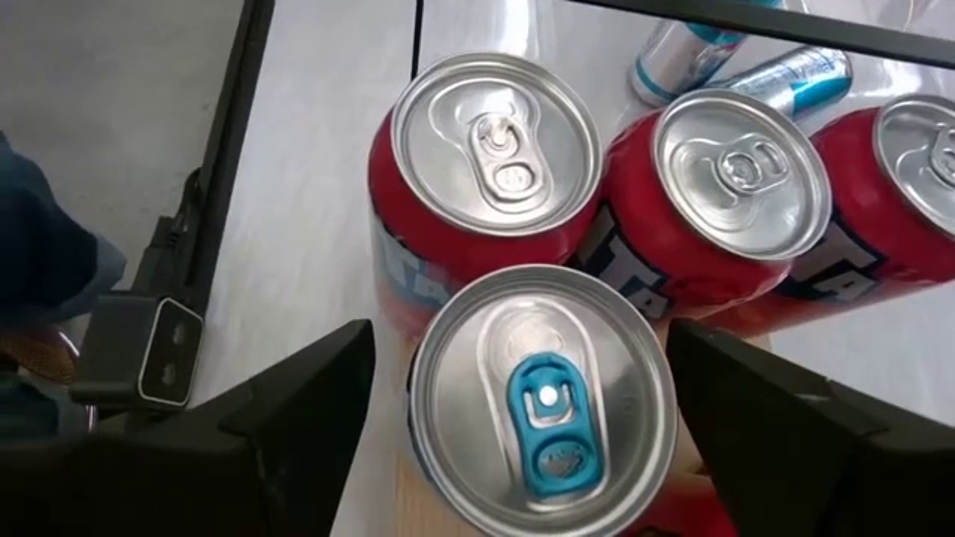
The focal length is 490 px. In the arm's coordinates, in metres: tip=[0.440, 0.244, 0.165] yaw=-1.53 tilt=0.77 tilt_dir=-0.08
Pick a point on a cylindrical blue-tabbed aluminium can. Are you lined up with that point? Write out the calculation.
Cylindrical blue-tabbed aluminium can: pixel (540, 391)
Spot straight below the gripper: (520, 350)
Offset right in the image ≈ 0.001 m
Offset up in the image ≈ -0.011 m
Image right, in the arm's axes = (cos(yaw), sin(yaw)) = (cos(-1.53), sin(-1.53)) = (0.041, -0.999)
Image up, in the arm's axes = (-sin(yaw), cos(yaw)) = (0.999, 0.041)
Move = offset right * image right + offset up * image up = 0.001 * (0.041, -0.999) + (-0.011) * (0.999, 0.041) = (-0.011, -0.001) m
New position = tip + move = (0.440, 0.244) + (-0.011, -0.001) = (0.429, 0.243) m
Distance to move = sqrt((-0.011)^2 + (-0.001)^2) = 0.011 m
Lined up (within 0.02 m)? 0.011 < 0.02, so yes
